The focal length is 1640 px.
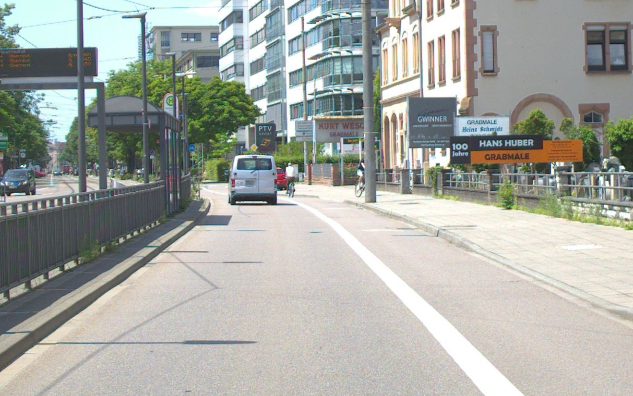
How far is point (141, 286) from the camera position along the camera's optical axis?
2036cm

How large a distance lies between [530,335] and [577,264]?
10504mm

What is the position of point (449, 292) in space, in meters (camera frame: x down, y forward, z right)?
(1.13, 19.67, 1.59)

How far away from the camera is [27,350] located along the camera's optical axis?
1244 centimetres

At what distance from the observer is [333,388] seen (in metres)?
10.8

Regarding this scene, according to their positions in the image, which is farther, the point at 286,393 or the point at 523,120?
the point at 523,120

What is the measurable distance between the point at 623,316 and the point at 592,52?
187ft

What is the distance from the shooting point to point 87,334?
1431cm

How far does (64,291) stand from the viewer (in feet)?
60.0

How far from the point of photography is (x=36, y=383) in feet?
36.1

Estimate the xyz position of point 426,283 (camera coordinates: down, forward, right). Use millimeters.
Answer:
(1109, 21526, 1436)

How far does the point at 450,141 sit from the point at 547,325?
56.7 meters

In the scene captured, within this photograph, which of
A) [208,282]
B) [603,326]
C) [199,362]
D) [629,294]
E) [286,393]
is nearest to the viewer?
[286,393]

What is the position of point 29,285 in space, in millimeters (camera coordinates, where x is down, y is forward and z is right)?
(893, 16985, -2962)

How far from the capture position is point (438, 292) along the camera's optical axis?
775 inches

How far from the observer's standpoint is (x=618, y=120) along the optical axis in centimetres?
7231

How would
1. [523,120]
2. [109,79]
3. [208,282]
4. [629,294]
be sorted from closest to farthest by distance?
[629,294], [208,282], [109,79], [523,120]

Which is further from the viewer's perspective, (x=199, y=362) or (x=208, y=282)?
(x=208, y=282)

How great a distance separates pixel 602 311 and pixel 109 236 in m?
9.36

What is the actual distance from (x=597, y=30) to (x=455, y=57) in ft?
28.0

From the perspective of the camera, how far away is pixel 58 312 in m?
15.6

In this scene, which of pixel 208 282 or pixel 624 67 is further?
pixel 624 67

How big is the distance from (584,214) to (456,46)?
4301 cm
